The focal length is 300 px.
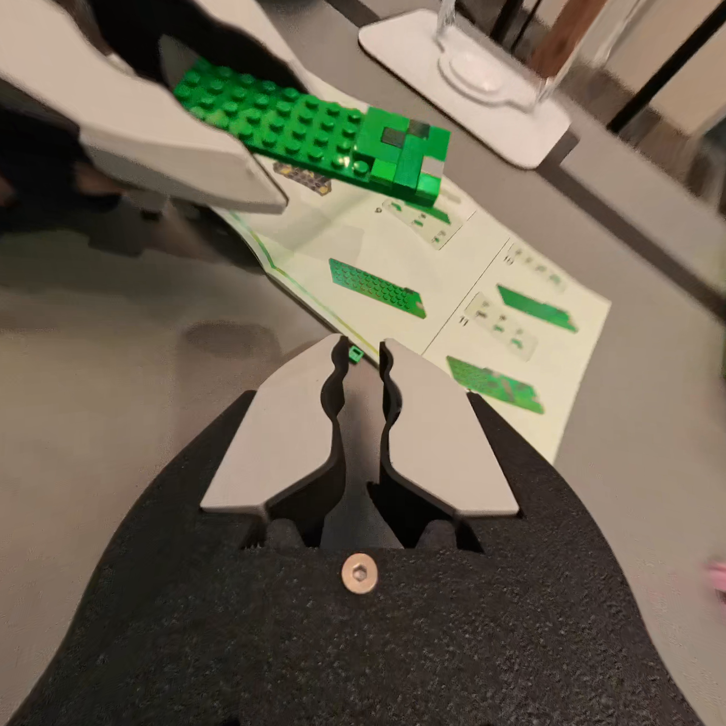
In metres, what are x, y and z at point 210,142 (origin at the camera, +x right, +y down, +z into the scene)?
(-0.047, -0.067, 0.093)

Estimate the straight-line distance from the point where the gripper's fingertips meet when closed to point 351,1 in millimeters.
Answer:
433

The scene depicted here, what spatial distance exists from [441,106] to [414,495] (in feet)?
1.200

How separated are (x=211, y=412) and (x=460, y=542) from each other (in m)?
0.124

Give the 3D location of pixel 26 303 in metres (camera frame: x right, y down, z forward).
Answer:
(-0.156, -0.028, 0.141)

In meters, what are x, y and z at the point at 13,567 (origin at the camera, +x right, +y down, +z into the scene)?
(-0.125, 0.073, 0.109)

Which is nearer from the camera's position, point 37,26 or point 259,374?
point 37,26

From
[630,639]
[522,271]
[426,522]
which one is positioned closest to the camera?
[630,639]

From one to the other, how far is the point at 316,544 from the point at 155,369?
11.1 cm

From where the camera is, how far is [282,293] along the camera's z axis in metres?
0.179

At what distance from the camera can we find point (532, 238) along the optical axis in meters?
0.262

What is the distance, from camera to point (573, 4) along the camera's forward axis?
1.548m

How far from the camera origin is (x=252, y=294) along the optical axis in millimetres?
173

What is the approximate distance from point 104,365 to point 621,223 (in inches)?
17.39

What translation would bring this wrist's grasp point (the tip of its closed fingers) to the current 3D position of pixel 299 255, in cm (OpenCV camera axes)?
(-3.9, -5.7, 4.5)

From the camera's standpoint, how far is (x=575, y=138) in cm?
35.6

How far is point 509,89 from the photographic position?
0.342 metres

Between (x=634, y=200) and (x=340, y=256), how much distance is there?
1.188 feet

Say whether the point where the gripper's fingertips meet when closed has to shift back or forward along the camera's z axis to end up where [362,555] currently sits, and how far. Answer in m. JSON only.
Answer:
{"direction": "back", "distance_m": 0.092}

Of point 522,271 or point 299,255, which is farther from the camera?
point 522,271

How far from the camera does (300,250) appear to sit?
19.0 cm

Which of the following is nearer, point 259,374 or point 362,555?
point 362,555

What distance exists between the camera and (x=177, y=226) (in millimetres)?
177

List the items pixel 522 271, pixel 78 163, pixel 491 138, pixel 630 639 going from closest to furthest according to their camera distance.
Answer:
pixel 630 639, pixel 78 163, pixel 522 271, pixel 491 138

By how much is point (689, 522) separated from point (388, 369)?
23.3cm

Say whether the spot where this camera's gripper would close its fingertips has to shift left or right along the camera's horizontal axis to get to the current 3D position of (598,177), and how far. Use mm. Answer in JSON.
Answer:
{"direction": "right", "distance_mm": 259}

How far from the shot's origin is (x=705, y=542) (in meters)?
0.188
